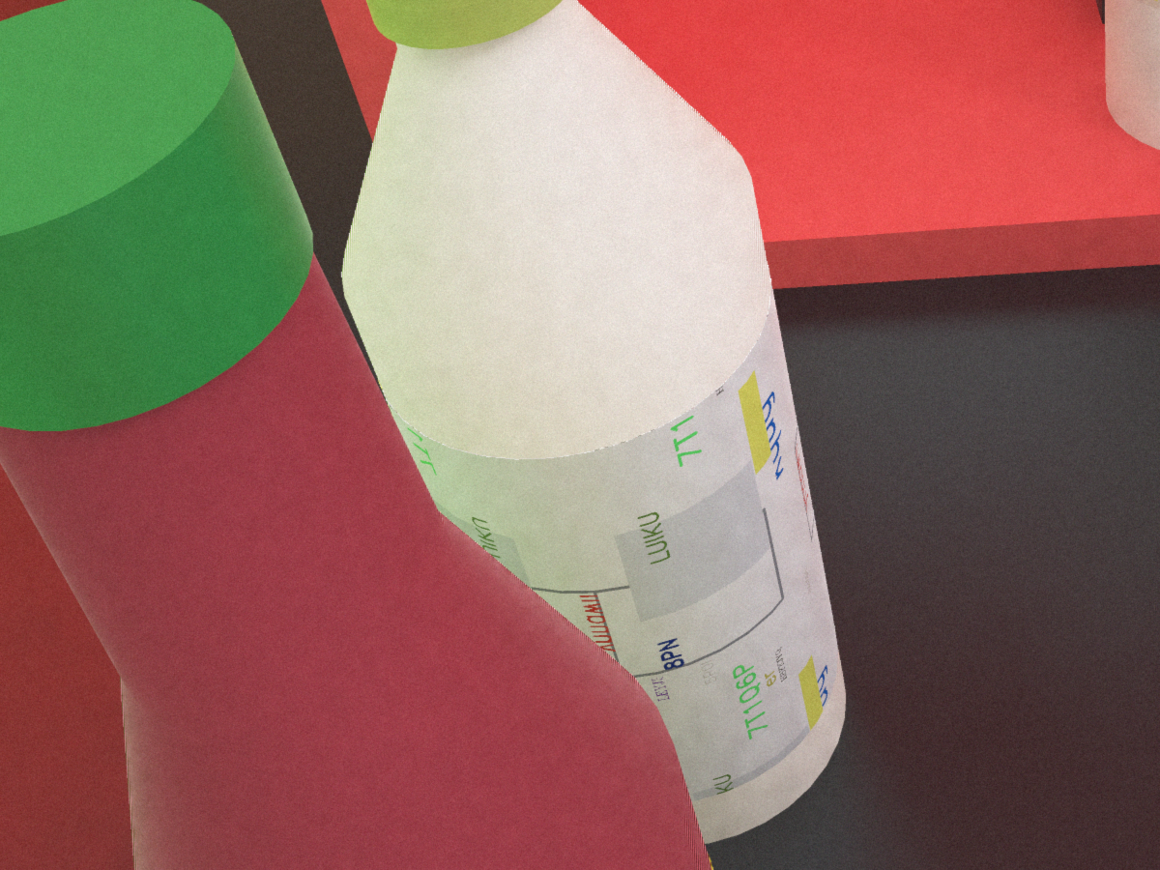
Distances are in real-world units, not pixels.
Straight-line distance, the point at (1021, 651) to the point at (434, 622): 22.7 cm.
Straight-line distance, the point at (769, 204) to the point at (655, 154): 20.2 cm.
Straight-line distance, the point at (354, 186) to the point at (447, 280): 28.4 cm.
